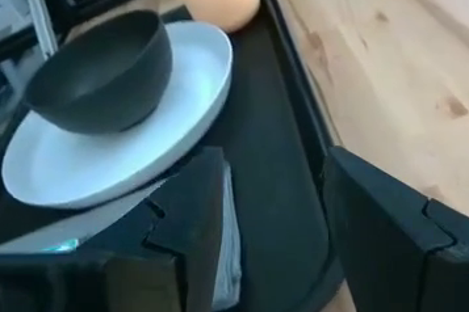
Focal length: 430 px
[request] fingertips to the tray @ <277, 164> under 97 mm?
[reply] Nope
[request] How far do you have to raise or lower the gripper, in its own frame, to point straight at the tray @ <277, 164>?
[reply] 105 mm down
